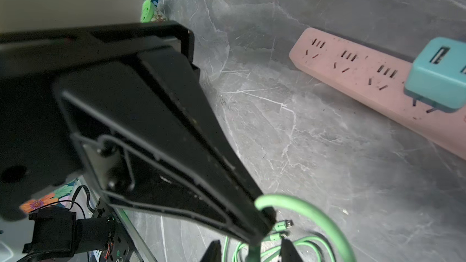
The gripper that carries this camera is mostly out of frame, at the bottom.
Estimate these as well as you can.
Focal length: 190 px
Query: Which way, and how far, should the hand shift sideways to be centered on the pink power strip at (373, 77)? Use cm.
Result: Right by 12.7 centimeters.
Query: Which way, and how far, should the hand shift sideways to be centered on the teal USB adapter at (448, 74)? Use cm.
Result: Right by 13.4 centimeters.
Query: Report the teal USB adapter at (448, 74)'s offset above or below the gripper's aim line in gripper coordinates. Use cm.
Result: Up by 7.1 centimeters.
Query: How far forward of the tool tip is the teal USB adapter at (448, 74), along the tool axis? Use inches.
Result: 2.7 inches.
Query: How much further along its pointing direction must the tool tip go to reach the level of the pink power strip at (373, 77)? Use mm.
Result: 134 millimeters.
